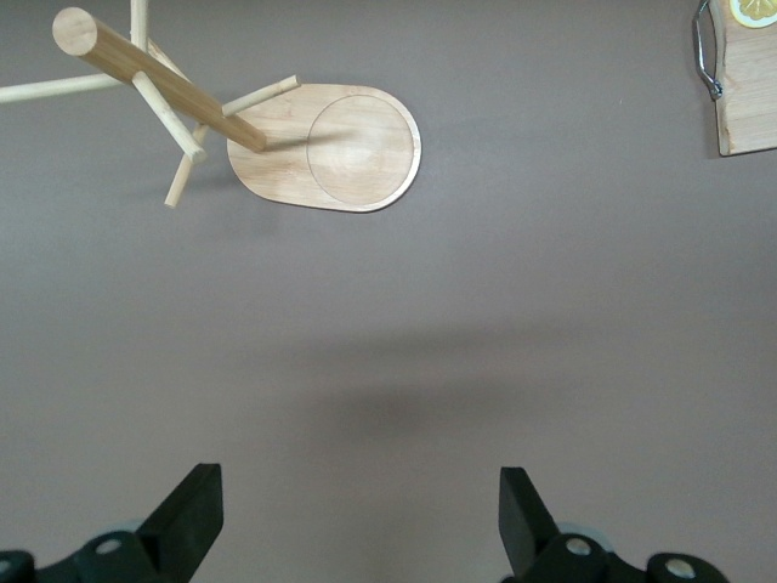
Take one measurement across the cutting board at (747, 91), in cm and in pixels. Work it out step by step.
Actual span ~ 12.3 cm
Edge pixels: (743, 26), (751, 151)
Span in the image = sqrt((751 - 743)**2 + (151 - 26)**2) = 125 px
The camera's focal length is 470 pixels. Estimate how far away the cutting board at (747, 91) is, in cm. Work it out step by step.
Depth = focal length * actual span / span in the image = 470 * 12.3 / 125 = 46.2 cm
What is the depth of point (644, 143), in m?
0.508
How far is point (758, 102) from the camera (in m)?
0.481
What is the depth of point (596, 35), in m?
0.497
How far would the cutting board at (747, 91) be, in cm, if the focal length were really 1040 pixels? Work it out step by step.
Depth = focal length * actual span / span in the image = 1040 * 12.3 / 125 = 102.3 cm
